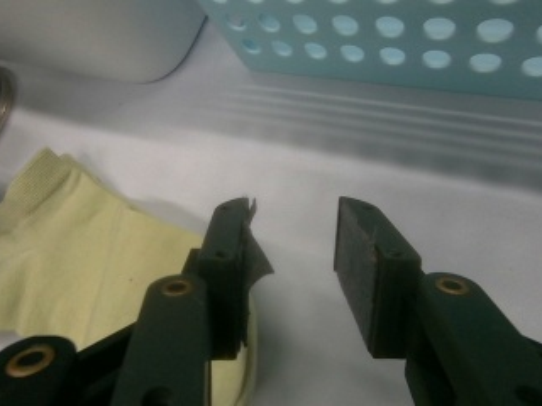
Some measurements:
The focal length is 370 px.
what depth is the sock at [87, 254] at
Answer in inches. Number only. 7.2
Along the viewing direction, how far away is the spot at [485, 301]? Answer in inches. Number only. 2.6
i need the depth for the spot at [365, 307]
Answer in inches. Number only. 3.1
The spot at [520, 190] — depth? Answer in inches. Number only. 5.0
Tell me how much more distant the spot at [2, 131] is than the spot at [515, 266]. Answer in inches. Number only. 4.4
